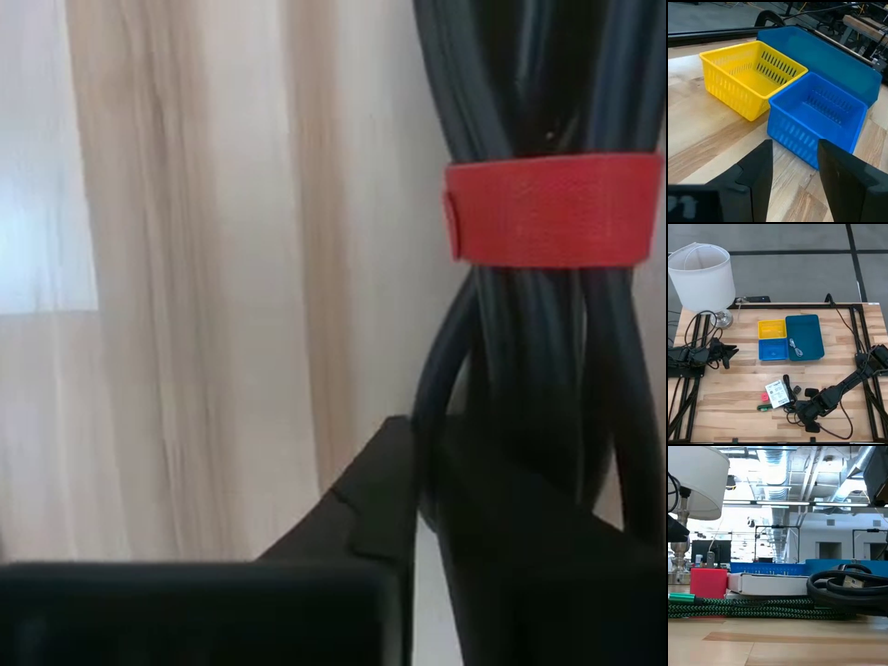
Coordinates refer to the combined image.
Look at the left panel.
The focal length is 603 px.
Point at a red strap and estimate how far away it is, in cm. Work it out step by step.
Location: (554, 207)
Endpoints: (447, 215), (655, 209)
Size in pixels = √((655 − 447)² + (215 − 209)²) = 208 px
Real size ≈ 2.8 cm
Distance from the camera = focal length × real size / size in pixels = 603 × 2.8 / 208 = 8.1 cm
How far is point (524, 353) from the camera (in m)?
0.087
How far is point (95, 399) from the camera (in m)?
0.115
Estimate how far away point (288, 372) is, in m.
0.105
